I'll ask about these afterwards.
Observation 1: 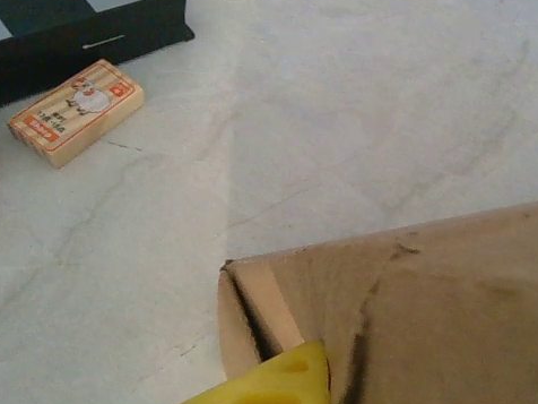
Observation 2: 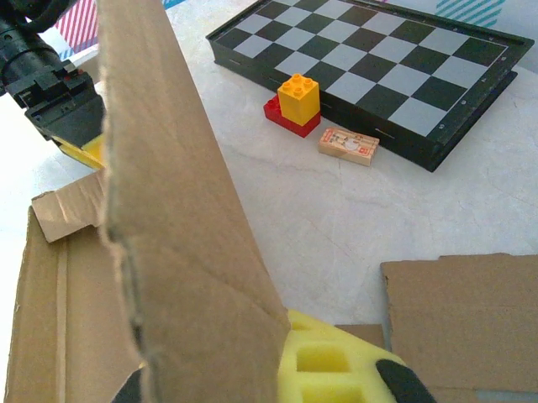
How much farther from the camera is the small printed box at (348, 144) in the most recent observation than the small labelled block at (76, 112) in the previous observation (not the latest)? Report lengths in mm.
130 mm
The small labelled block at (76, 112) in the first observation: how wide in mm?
32 mm
